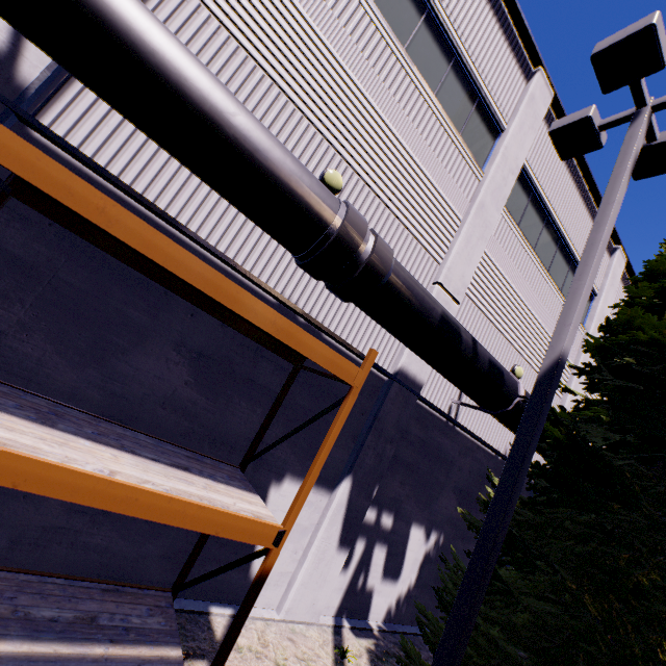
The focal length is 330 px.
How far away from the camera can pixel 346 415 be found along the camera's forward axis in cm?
450

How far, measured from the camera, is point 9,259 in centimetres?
402

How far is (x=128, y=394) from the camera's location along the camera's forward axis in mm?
4789

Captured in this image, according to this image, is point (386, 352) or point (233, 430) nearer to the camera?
point (233, 430)

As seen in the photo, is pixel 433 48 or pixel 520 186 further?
pixel 520 186

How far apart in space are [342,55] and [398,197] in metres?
2.75

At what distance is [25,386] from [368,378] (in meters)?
5.52

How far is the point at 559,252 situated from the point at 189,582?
13535mm

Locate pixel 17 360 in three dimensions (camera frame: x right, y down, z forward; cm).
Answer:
(-391, 34, 412)

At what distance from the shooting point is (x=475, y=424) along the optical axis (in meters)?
9.35

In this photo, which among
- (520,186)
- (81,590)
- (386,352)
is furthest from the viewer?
(520,186)

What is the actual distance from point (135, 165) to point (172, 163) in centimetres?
48

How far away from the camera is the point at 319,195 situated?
444cm

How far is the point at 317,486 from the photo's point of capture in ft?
21.9

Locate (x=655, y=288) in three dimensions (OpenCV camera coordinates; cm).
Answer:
(544, -75, 562)

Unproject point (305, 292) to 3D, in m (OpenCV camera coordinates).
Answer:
(-0.51, -0.75, 6.20)

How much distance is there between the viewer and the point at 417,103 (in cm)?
734

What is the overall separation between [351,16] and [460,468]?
10602 mm

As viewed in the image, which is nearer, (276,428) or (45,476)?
(45,476)

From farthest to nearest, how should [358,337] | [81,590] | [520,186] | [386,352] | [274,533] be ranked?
[520,186] > [386,352] > [358,337] > [81,590] > [274,533]

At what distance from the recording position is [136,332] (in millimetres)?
4785

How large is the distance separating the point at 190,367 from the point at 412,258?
5.20 m

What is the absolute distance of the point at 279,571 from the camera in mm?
6328
